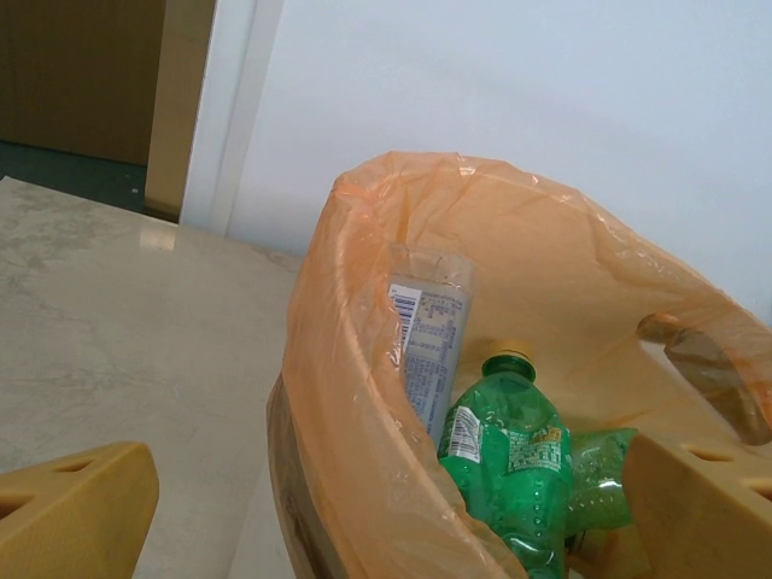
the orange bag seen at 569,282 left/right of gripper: right
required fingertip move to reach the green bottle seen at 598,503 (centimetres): right by 11.9 / down by 15.0 / forward by 11.1
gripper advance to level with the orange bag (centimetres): 20.8
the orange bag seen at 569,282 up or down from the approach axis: down
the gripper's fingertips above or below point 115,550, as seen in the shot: above
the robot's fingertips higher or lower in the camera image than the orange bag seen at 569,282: lower
